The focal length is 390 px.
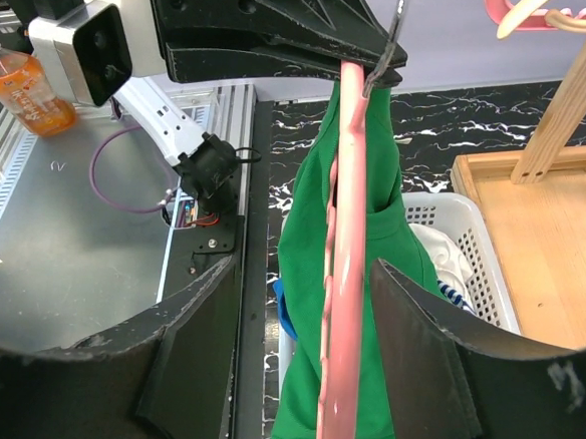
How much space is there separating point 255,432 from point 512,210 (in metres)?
0.502

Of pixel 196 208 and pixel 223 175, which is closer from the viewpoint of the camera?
pixel 223 175

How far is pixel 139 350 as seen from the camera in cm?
6.8

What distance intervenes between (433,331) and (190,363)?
0.054 metres

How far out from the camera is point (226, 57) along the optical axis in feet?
0.694

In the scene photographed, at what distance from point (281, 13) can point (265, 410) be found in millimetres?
478

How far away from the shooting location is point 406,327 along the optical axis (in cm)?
9.3

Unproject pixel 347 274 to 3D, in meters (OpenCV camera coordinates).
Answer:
(0.020, 0.020, 0.146)

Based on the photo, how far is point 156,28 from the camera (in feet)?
0.685

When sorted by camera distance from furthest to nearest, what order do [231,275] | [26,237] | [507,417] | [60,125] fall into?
1. [60,125]
2. [26,237]
3. [231,275]
4. [507,417]

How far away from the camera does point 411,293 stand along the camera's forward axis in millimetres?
103

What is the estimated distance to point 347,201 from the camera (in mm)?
155

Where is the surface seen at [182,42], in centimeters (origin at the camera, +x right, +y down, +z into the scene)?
(-5.9, -9.5, 21.0)

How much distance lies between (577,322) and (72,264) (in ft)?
2.535

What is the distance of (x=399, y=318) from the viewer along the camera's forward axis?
0.100m

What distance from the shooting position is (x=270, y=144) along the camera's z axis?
29.87 inches

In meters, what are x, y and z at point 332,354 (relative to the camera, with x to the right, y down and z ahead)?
(0.014, 0.048, 0.140)

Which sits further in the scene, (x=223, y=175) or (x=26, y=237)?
(x=26, y=237)

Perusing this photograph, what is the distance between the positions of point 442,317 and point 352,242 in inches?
2.57

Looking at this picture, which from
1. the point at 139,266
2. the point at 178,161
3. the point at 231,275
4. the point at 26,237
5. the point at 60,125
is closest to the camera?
the point at 231,275

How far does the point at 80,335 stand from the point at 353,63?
594 mm

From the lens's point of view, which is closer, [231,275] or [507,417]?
[507,417]

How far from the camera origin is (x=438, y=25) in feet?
2.409
